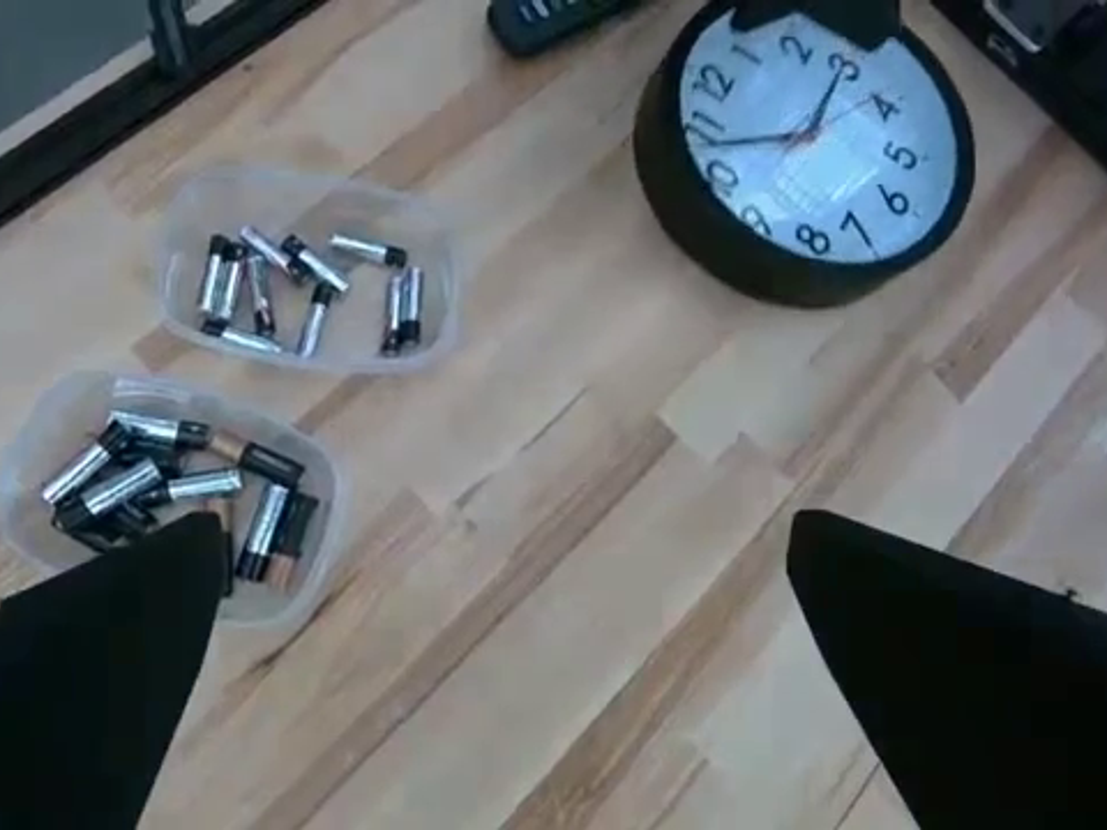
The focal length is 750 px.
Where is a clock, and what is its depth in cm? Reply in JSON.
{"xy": [801, 130], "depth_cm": 47.6}
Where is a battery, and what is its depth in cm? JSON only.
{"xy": [114, 439], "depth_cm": 38.7}
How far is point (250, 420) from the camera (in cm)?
42.0
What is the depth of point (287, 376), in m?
0.43
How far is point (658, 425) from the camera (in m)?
0.46
